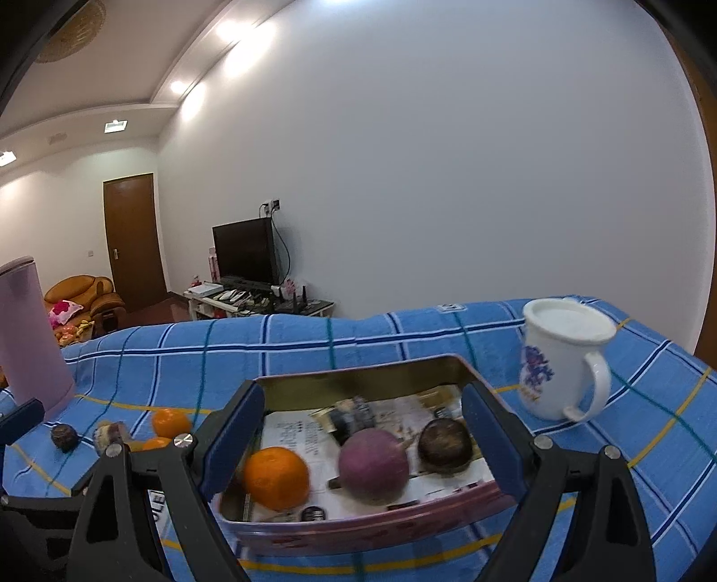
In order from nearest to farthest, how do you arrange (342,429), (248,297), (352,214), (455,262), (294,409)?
(342,429), (294,409), (455,262), (352,214), (248,297)

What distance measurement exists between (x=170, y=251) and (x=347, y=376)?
13.645 feet

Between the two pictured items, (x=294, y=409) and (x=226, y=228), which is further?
(x=226, y=228)

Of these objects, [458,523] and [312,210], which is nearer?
[458,523]

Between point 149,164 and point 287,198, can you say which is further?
point 149,164

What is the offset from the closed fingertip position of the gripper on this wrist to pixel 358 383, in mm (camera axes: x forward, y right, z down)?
(126, -4, 35)

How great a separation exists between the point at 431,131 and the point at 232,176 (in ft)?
5.469

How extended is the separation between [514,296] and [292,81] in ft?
6.088

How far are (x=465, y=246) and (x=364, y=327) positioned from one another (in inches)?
37.72

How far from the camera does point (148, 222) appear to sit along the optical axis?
3187 millimetres

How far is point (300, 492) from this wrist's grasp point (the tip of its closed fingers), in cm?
9.5

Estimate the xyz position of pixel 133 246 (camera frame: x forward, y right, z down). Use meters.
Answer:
(3.047, -3.467, -0.938)

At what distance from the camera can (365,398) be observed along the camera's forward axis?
0.264 meters

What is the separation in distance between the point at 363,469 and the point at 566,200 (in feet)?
3.790

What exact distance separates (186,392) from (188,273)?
11.025ft

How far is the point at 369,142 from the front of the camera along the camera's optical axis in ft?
3.967

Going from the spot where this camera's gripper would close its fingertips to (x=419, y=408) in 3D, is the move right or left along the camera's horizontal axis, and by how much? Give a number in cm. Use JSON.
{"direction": "right", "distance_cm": 5.5}

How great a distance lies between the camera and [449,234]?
3.742 ft

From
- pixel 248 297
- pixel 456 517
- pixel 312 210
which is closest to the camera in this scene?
pixel 456 517

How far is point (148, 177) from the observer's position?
2.987m

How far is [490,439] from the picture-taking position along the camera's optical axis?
8.1 cm

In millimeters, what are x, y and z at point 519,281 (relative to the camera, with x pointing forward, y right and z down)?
(1015, 661, -113)

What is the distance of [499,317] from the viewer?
319 mm

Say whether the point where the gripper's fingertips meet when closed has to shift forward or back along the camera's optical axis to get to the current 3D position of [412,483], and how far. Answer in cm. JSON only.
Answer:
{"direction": "forward", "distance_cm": 4.1}

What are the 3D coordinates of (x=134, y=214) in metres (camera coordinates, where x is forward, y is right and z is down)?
(2.954, -3.468, -1.442)

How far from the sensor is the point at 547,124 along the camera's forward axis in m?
0.721

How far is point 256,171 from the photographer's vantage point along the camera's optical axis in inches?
68.11
